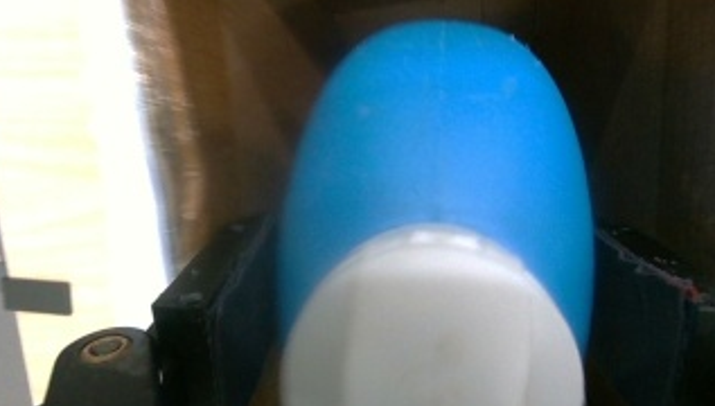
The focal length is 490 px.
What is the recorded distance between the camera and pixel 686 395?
7.0 centimetres

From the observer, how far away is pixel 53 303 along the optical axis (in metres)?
0.300

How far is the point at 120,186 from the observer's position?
10.85 inches

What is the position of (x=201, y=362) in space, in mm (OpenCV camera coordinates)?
(-22, 23, 70)

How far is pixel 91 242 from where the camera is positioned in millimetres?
288

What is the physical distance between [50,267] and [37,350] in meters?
0.059

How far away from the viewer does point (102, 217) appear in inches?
11.13

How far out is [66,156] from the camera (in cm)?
27.7

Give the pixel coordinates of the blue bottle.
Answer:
[440,183]

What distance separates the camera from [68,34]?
0.260 metres

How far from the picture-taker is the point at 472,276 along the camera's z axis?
0.063m

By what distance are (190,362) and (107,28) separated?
241 mm

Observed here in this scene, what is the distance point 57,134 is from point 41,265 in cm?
8.1

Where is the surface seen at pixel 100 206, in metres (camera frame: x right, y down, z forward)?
(-0.145, 0.002, 0.281)
